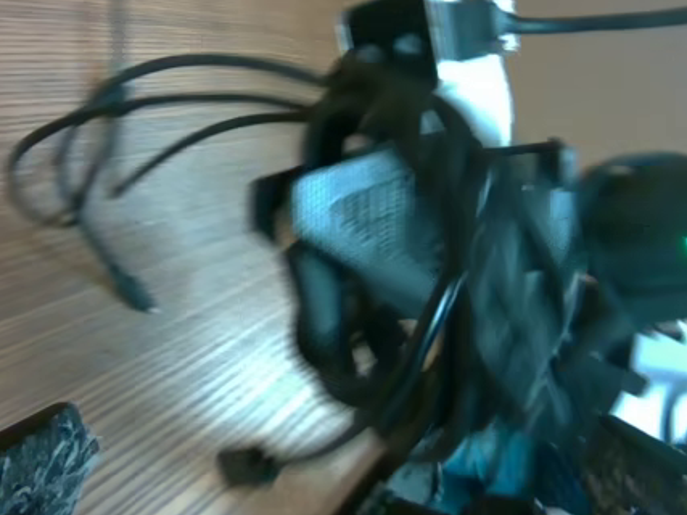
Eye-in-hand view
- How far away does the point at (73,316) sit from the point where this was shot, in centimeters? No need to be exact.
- 26 cm.
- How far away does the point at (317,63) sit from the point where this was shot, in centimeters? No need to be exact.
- 42 cm.
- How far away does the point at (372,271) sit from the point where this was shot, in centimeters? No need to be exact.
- 14 cm.
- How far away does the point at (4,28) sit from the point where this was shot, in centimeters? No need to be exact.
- 23 cm.
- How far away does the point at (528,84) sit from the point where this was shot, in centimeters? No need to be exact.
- 78 cm.
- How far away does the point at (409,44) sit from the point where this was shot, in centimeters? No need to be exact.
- 20 cm.
